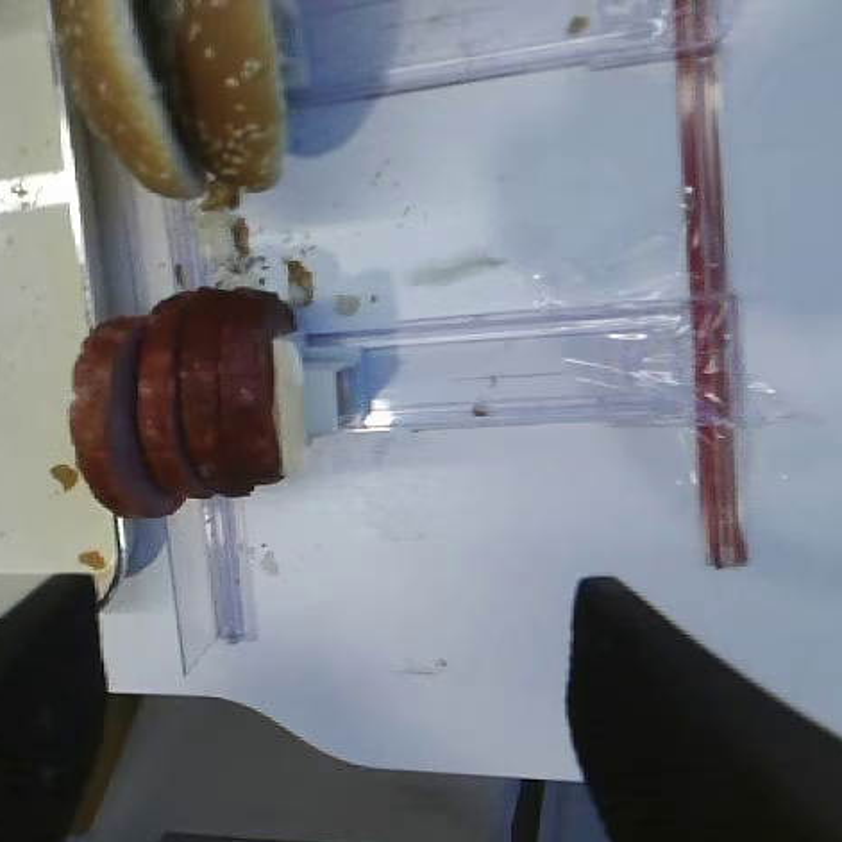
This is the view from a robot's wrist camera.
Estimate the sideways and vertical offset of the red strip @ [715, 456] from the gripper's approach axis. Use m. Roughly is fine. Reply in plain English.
To line the gripper up with the red strip @ [715, 456] in its own frame, it should move 0.12 m right and 0.04 m down.

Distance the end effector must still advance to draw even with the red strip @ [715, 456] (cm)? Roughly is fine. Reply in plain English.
The forward distance from the fingertips along the gripper's axis to the red strip @ [715, 456] is 14 cm.

